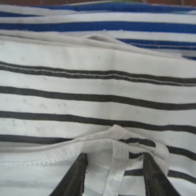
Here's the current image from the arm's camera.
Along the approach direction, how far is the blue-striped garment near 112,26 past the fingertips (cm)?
2.3 cm
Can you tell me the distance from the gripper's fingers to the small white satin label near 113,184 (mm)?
16 mm
